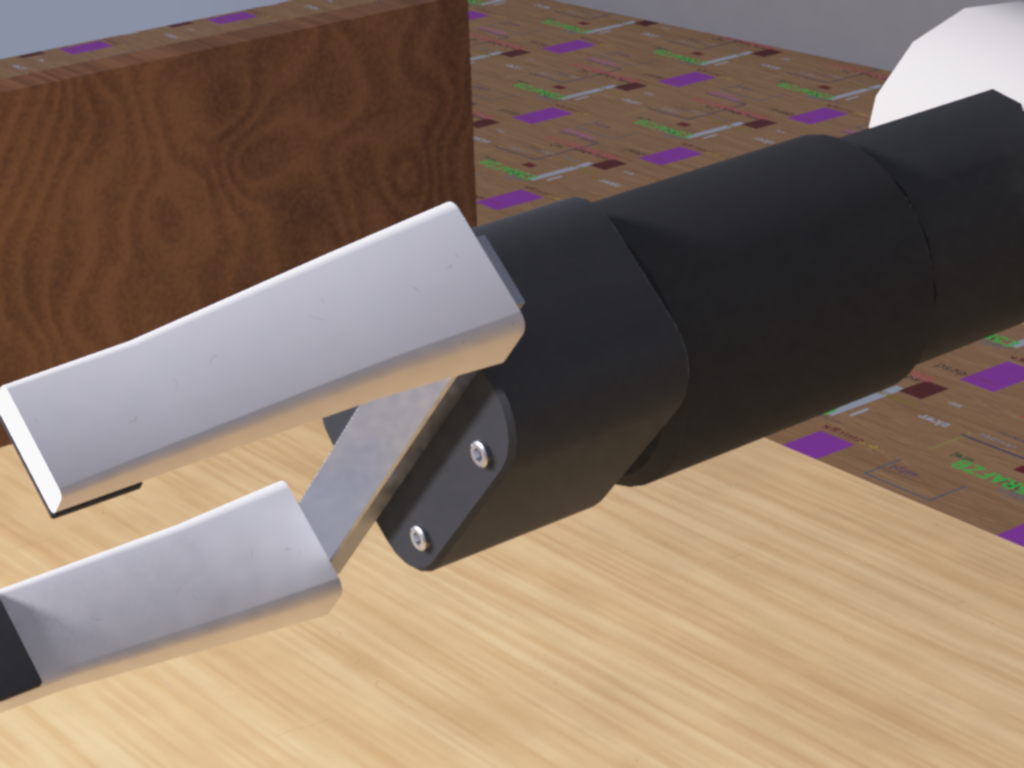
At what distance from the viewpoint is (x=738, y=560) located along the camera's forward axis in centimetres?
96.8

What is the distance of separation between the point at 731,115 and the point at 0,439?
315.5cm

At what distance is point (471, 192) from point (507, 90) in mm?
3155

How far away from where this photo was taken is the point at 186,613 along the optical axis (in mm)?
480

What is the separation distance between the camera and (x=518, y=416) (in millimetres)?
441

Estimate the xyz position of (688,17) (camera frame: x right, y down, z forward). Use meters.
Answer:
(0.332, -0.690, 4.704)

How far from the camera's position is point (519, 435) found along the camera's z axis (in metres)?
0.44

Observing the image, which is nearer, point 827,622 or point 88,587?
point 88,587

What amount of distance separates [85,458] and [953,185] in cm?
21.0

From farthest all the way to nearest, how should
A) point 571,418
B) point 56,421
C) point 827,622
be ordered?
1. point 827,622
2. point 571,418
3. point 56,421

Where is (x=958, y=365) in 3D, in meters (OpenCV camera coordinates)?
(0.553, -0.023, 3.092)

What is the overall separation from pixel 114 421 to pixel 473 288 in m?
0.07

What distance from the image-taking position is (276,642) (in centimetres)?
91.8

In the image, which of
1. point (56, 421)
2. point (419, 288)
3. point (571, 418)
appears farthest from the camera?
point (571, 418)

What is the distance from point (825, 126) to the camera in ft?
13.38

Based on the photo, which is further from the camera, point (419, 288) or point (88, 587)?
point (88, 587)

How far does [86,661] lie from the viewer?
18.30 inches

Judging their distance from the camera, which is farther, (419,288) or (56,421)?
(419,288)

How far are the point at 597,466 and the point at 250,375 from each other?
97 mm

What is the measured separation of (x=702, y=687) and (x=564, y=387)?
0.45 meters

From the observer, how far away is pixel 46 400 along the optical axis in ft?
1.27

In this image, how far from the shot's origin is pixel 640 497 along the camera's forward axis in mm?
1025

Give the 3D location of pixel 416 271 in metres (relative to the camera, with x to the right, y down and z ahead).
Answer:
(-0.016, -0.019, 0.414)
